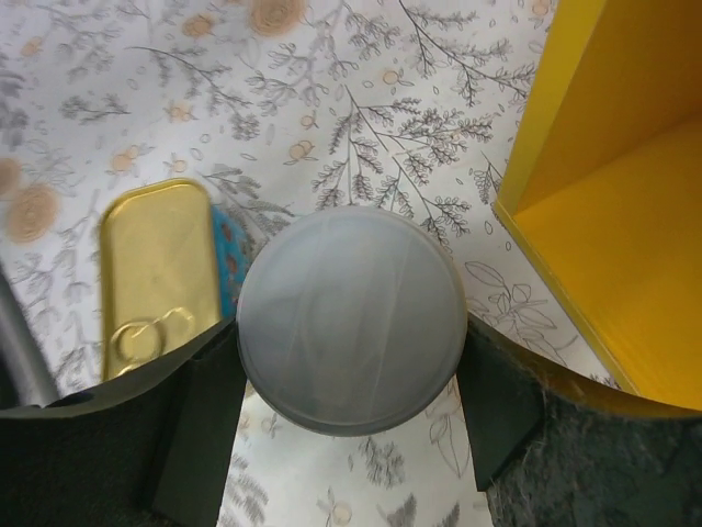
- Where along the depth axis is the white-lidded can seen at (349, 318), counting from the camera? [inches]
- It's about 4.9 in away.
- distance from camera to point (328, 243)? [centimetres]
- Somewhere near 13.2 cm.
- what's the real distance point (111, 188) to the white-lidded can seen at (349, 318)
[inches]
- It comes to 8.3 in.
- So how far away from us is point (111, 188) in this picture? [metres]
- 0.261 m, roughly.
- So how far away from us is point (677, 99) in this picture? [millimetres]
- Depth: 165 mm.
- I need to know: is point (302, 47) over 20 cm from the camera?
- yes
